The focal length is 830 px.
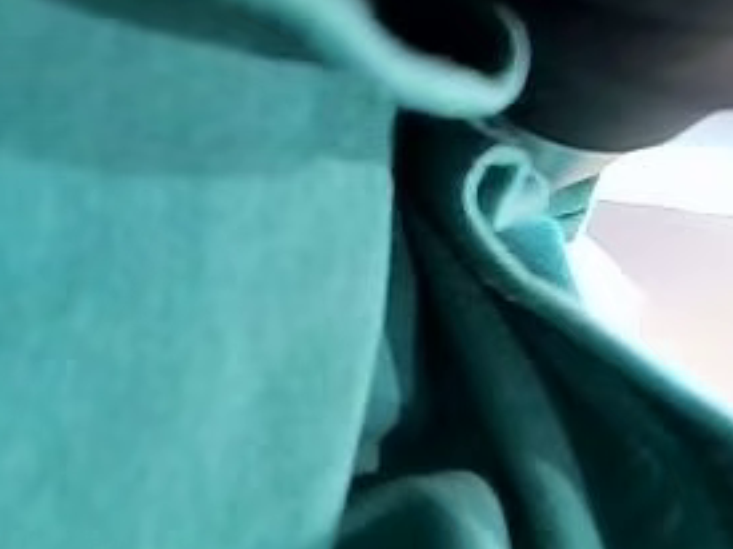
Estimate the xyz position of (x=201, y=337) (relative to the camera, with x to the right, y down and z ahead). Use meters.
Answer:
(-0.014, 0.005, 0.071)

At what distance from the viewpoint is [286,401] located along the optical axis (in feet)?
0.24

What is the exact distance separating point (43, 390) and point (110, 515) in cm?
1.1

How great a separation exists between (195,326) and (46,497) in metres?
0.02

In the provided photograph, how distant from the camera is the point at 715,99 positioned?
102 mm

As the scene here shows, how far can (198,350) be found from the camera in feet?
0.23

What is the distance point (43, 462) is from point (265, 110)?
0.04 m

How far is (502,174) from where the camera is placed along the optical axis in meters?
0.10

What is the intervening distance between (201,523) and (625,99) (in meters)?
0.07

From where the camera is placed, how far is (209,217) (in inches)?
2.81

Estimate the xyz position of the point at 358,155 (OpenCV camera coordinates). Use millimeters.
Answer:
(-1, -12, 82)

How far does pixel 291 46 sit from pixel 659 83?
46 mm

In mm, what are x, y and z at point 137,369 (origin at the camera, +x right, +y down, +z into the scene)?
(-19, 8, 67)

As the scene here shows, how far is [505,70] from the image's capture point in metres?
0.09

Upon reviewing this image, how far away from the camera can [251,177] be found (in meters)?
0.07

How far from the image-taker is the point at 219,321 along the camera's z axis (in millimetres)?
72

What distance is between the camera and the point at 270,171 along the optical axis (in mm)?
75
